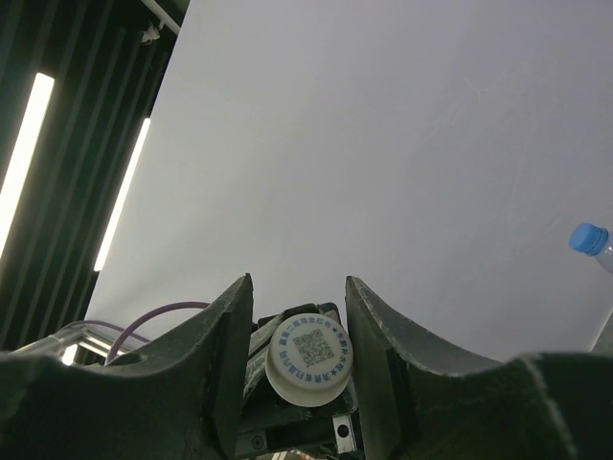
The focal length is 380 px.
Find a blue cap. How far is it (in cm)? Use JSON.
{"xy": [588, 239], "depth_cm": 39.7}
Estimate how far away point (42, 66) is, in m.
1.555
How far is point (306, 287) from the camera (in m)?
0.763
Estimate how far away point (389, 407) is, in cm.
7.1
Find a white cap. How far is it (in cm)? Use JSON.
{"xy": [309, 356], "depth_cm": 12.7}
